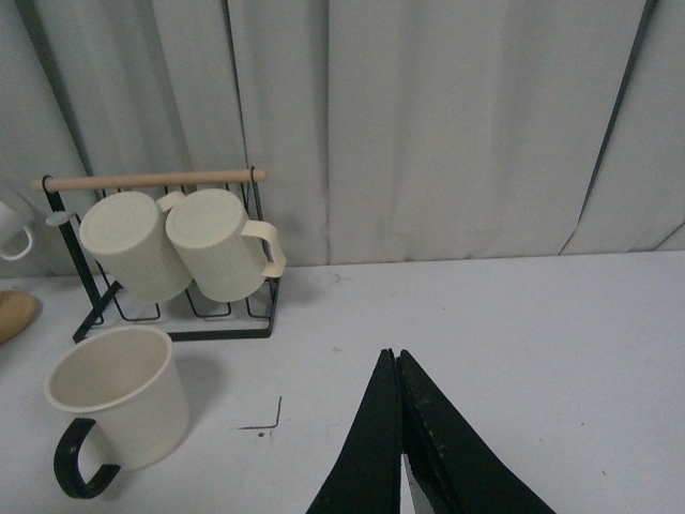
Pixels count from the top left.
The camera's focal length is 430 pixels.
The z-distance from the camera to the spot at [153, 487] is three hundred forty-one millimetres.
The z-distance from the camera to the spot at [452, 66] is four hundred forty-eight millimetres.
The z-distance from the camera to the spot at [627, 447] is three hundred sixty-two millimetres.
